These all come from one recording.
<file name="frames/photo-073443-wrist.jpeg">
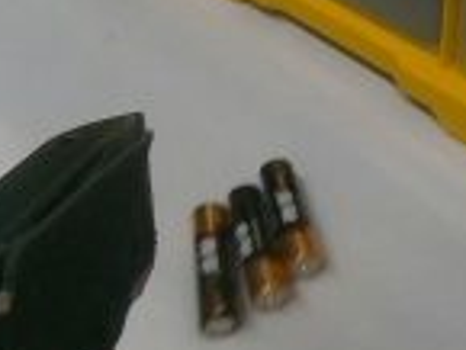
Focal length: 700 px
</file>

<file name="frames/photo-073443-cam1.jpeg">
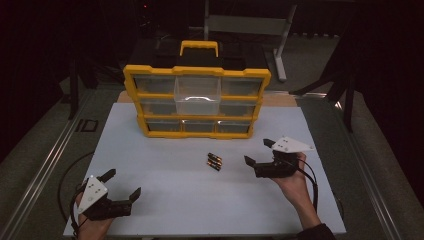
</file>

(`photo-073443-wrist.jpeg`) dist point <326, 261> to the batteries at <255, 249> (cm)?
about 2.8 cm
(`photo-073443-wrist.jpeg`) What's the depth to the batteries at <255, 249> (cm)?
about 25.7 cm
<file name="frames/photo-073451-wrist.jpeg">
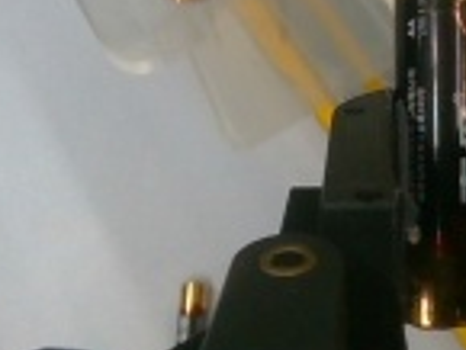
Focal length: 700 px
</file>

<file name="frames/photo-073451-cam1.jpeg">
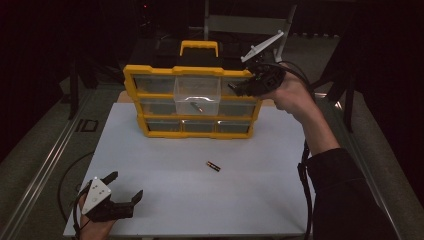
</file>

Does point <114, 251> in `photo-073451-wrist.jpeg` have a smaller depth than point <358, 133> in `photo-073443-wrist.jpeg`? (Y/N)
N
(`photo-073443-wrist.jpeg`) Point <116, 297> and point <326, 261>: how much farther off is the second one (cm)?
about 17.5 cm
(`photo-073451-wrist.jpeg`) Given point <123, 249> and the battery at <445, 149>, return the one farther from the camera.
point <123, 249>
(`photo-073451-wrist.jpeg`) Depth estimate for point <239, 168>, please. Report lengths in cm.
about 41.5 cm
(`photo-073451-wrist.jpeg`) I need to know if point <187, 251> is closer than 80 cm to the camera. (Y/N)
Y
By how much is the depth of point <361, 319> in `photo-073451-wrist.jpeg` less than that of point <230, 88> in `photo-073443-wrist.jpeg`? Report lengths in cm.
25.3 cm
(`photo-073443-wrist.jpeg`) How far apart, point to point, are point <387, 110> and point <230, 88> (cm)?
about 7.5 cm
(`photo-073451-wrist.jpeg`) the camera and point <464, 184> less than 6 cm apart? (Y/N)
N
